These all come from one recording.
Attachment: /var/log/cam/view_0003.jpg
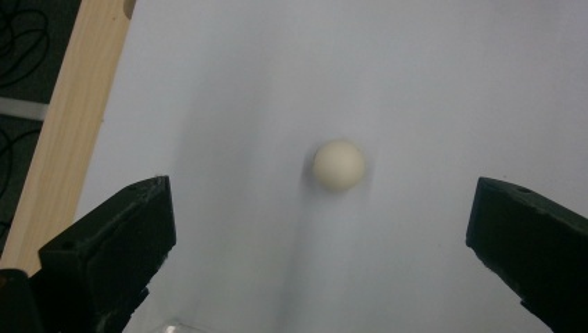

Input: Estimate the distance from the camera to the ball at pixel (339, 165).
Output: approx. 21.9 centimeters
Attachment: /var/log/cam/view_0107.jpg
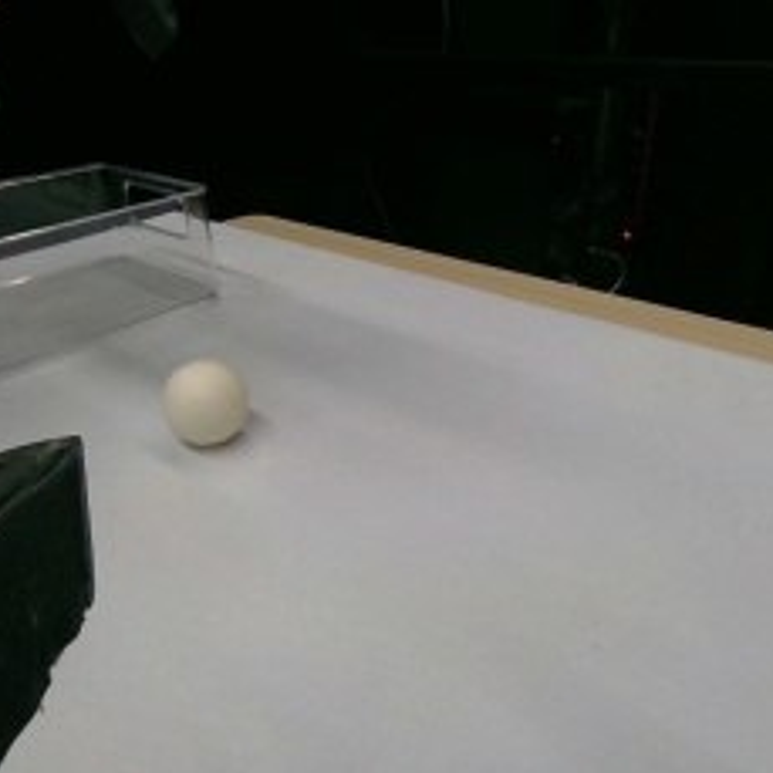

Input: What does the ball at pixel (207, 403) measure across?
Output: approx. 3.8 centimeters
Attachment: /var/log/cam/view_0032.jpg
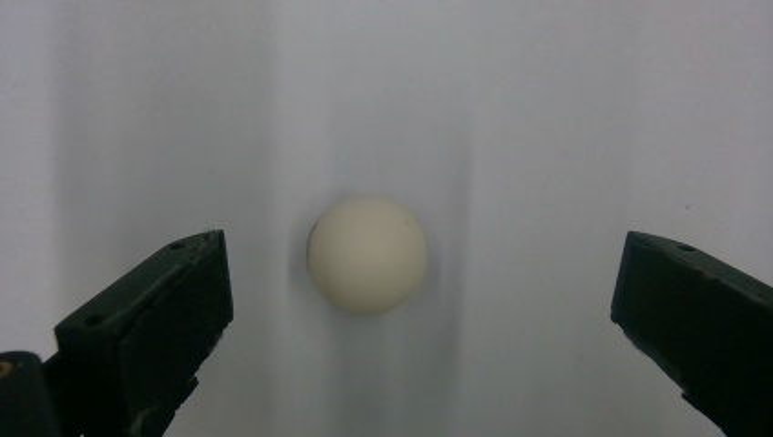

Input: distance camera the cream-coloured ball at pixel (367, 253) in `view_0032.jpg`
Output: approx. 11.8 centimeters
